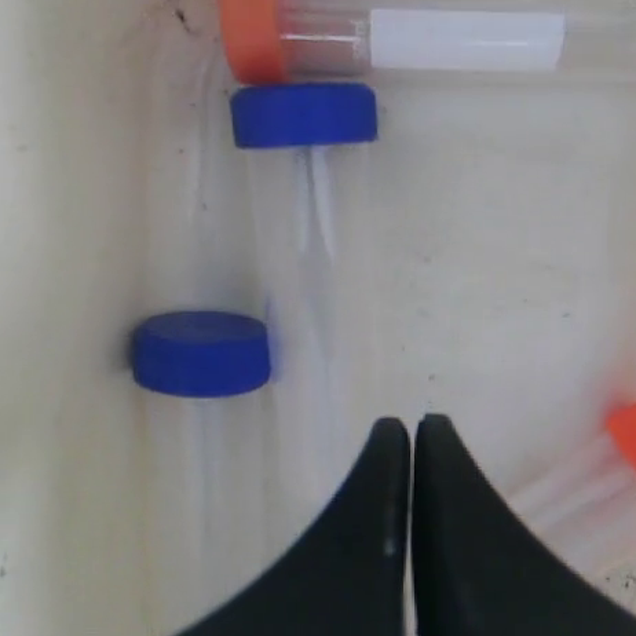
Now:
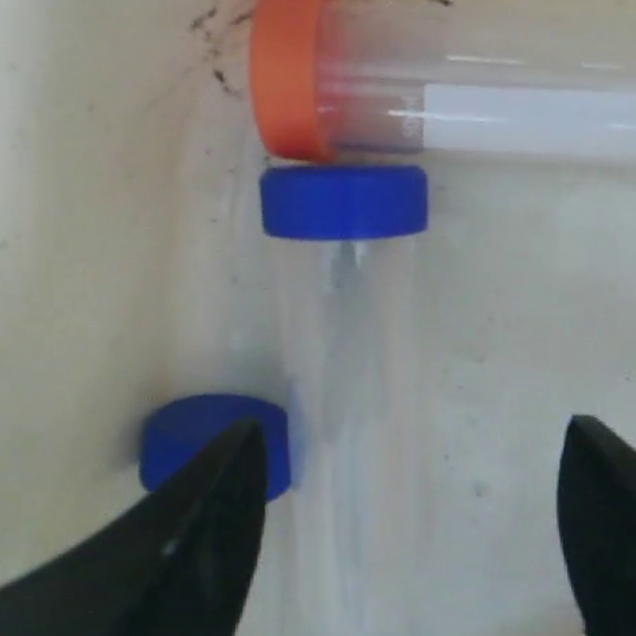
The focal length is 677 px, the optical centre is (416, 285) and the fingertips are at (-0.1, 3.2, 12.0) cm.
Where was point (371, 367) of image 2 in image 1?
[335, 268]
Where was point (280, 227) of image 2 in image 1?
[252, 138]
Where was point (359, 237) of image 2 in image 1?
[322, 144]
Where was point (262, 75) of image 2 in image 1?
[230, 6]
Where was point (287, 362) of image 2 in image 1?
[261, 266]
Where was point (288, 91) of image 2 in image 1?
[253, 21]
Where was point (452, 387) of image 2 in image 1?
[405, 284]
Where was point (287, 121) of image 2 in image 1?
[253, 47]
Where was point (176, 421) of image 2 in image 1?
[162, 330]
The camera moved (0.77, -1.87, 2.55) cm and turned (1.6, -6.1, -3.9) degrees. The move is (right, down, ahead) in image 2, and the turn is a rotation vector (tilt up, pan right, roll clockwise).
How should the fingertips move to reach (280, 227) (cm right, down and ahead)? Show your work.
Match in image 1: (252, 138)
Lens distortion: small
Corrected for the turn = (252, 138) rotated by (-1.6, 6.1, 3.9) degrees = (337, 152)
Disparity in y = 152 − 227 = -75 px
Pixels from centre = 152 − 285 = -133 px
Depth = (focal length × move down − pixels from centre × move ahead) ÷ disparity = (677 × (-1.87) − (-133) × 2.55) ÷ (-75) = (-1265.99 − (-339.15)) ÷ (-75) = -926.84 ÷ (-75) = 12.4 cm
Right of the camera = (x − centre x) × depth ÷ focal length = (280 − 416) × 12.4 ÷ 677 = -2.5 cm
Down from the camera = (y − centre y) × depth ÷ focal length = (227 − 285) × 12.4 ÷ 677 = -1.1 cm
From the fingertips = (right, down, depth) − fingertips = (-2.5, -1.1, 12.4) − (-0.1, 3.2, 12.0) = (-2.4, -4.3, 0.4) cm
Is that point where the fingertips would close? no
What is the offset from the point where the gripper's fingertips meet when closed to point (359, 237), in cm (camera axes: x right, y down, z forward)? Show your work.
Match in image 1: (322, 144)
Lens distortion: small
Corrected for the turn = (322, 144) rotated by (-1.6, 6.1, 3.9) degrees = (404, 161)
Disparity in y = 161 − 237 = -76 px
Pixels from centre = 161 − 285 = -124 px
Depth = (focal length × move down − pixels from centre × move ahead) ÷ disparity = (677 × (-1.87) − (-124) × 2.55) ÷ (-76) = (-1265.99 − (-316.2)) ÷ (-76) = -949.79 ÷ (-76) = 12.5 cm
Right of the camera = (x − centre x) × depth ÷ focal length = (359 − 416) × 12.5 ÷ 677 = -1.1 cm
Down from the camera = (y − centre y) × depth ÷ focal length = (237 − 285) × 12.5 ÷ 677 = -0.9 cm
From the fingertips = (right, down, depth) − fingertips = (-1.1, -0.9, 12.5) − (-0.1, 3.2, 12.0) = (-1.0, -4.1, 0.5) cm
Is that point where the fingertips would close? no
